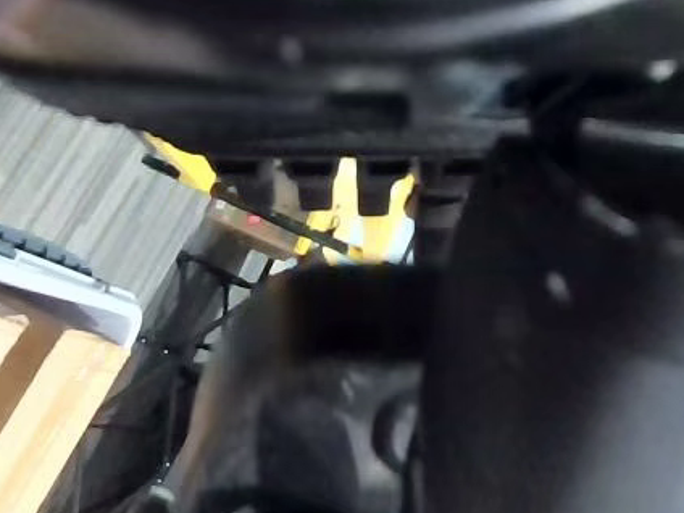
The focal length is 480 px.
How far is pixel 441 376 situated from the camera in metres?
0.064

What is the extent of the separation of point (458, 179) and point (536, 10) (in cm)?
5.0

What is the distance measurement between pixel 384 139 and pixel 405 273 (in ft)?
0.078

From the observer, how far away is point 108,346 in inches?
22.79

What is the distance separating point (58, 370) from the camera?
1.642 feet

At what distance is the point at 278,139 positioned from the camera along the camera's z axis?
0.230ft

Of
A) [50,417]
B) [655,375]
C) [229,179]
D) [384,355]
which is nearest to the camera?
[655,375]

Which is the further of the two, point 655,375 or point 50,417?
point 50,417

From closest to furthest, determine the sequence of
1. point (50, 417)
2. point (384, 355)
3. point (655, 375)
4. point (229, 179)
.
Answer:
point (655, 375) → point (384, 355) → point (229, 179) → point (50, 417)

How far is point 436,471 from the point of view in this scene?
0.214 ft

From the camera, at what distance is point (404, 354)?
0.244ft

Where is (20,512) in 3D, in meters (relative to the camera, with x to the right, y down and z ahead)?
(-0.367, 0.292, 0.562)

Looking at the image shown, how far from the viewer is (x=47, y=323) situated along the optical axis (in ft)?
1.565

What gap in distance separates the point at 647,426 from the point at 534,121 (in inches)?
1.32

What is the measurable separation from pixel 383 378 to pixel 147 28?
0.185ft

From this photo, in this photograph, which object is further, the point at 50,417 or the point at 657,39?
the point at 50,417

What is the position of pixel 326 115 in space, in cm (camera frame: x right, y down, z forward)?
(-0.2, -1.8, 6.0)

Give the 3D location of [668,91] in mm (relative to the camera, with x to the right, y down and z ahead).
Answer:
(34, -17, 50)

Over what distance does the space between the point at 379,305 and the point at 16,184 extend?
1.209 m

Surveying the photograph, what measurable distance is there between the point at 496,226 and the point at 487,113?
0.014 metres

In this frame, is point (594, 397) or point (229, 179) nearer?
point (594, 397)

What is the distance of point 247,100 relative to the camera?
5.6 cm

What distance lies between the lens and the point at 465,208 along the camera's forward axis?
0.061 metres
